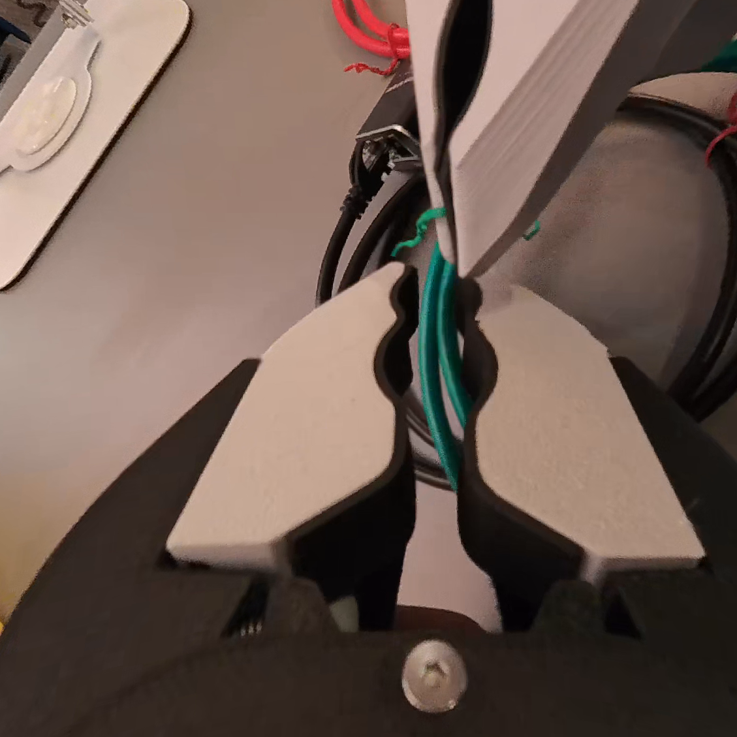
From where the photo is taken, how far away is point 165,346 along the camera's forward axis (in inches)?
10.42

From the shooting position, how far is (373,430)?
81mm

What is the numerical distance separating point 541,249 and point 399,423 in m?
0.12

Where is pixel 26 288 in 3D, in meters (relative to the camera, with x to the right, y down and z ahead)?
(-0.205, -0.052, 0.351)

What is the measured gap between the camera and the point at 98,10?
407mm

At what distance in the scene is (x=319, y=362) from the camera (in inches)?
3.75

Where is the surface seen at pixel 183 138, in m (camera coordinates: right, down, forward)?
(-0.104, -0.133, 0.306)

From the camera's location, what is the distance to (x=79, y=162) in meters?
0.35

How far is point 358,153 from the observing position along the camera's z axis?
0.627ft

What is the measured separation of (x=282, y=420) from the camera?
85 mm

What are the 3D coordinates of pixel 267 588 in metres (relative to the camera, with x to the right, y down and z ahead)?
(-0.011, 0.025, 0.066)

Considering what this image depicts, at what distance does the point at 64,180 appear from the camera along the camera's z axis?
1.166 feet

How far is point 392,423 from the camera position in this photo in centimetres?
8.2

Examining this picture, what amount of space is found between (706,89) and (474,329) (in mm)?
133
